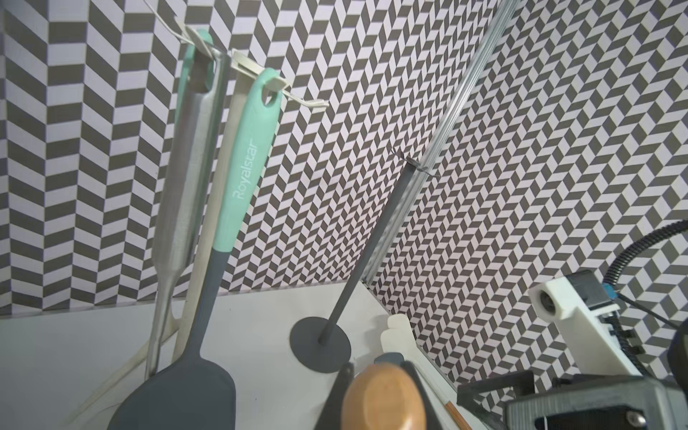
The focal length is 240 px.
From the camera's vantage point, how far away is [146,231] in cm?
38.0

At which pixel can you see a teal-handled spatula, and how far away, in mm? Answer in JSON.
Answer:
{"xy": [242, 178], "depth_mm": 148}

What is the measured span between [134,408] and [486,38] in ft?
3.081

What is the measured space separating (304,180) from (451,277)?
48.3 centimetres

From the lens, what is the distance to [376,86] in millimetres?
524

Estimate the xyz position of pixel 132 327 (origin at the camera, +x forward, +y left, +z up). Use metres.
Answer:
(0.383, 0.370, -0.148)

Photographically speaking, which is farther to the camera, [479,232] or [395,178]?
[395,178]

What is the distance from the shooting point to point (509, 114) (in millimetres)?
628

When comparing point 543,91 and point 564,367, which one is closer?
point 564,367

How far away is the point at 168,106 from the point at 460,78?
0.697 meters

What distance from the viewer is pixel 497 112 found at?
0.648 metres

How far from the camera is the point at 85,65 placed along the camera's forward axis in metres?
0.269

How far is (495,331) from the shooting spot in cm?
61.5

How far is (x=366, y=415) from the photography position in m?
0.060

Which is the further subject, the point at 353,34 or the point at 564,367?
the point at 564,367

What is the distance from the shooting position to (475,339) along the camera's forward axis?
25.42 inches

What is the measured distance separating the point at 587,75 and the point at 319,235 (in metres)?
0.706

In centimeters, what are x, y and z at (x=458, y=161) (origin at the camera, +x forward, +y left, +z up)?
(71.2, -28.3, 18.7)
